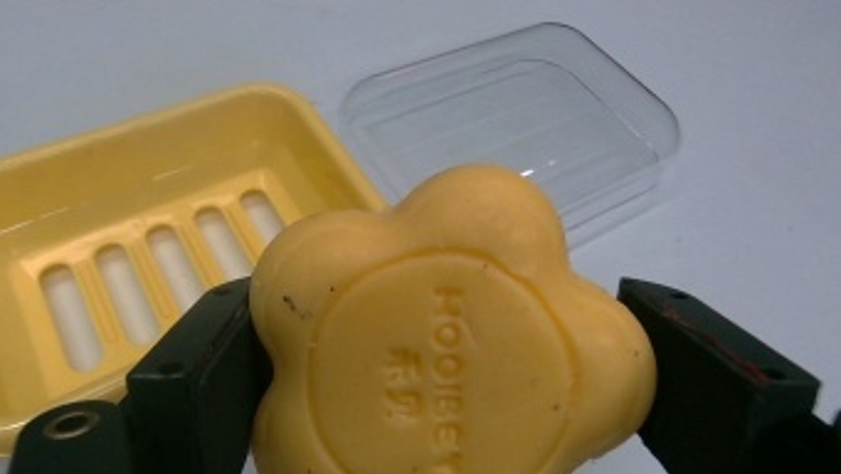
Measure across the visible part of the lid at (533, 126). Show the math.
Physical size: about 14.6 cm
Edges: (358, 84), (667, 159)
Size in the image = sqrt((667 - 358)^2 + (159 - 84)^2) = 318 px
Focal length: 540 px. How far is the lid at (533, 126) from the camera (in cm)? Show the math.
Distance = focal length * physical size / size in the image = 540 * 14.6 / 318 = 24.8 cm
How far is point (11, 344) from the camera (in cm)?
15.7
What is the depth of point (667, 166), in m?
0.239
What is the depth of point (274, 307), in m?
0.074
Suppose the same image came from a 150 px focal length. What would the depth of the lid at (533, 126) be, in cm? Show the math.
Distance = focal length * physical size / size in the image = 150 * 14.6 / 318 = 6.9 cm
